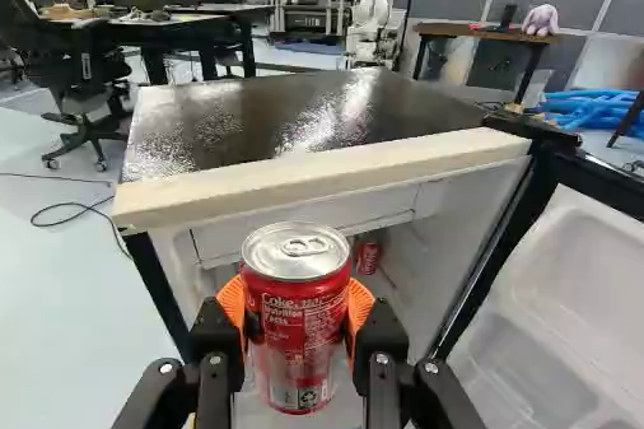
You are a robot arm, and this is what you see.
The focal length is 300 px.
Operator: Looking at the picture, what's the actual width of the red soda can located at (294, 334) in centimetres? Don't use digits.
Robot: four centimetres
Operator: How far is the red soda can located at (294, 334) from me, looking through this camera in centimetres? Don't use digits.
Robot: fifteen centimetres
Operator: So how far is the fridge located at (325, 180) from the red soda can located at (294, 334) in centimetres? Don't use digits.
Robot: sixteen centimetres
